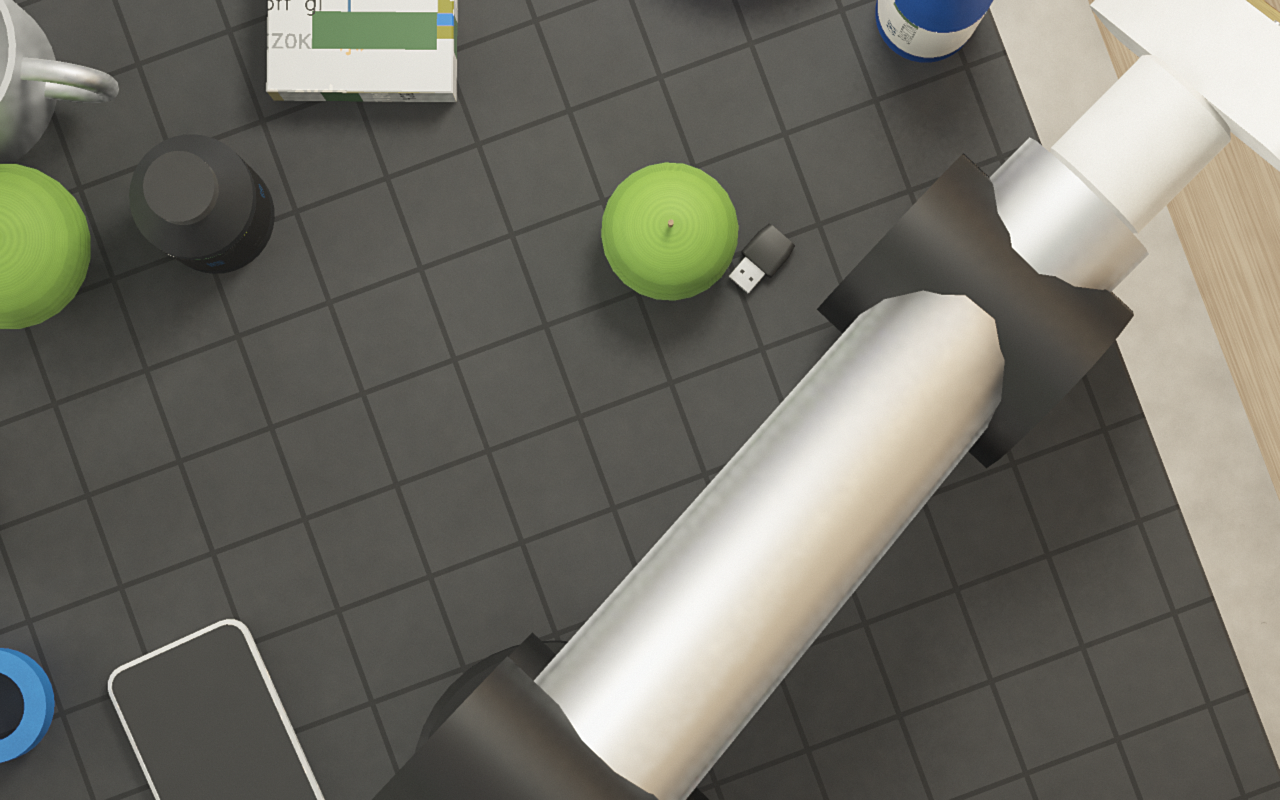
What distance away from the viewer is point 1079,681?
1.319 metres

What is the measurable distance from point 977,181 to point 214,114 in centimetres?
35.3

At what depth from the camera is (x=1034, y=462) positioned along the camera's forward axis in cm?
132.4

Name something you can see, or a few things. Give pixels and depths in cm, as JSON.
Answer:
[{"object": "mug", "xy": [37, 82], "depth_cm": 128.7}]

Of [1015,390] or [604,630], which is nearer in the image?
[604,630]

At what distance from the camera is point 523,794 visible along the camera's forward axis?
3.334 ft

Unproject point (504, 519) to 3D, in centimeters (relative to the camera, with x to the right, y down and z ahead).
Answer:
(-6.2, 5.5, 132.2)

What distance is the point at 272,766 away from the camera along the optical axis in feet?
4.292

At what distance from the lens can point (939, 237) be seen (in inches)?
48.10

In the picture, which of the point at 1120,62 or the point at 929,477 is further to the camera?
the point at 1120,62

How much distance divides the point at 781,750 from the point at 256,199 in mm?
343

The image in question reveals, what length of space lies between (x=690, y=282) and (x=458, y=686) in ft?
0.677

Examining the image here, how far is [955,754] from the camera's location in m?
1.317

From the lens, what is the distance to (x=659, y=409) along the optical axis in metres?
1.325

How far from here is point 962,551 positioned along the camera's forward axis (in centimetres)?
132.2

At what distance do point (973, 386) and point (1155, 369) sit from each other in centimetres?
108.3

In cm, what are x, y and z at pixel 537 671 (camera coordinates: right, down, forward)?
(-4.1, 10.9, 116.4)

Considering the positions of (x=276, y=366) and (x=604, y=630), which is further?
(x=276, y=366)
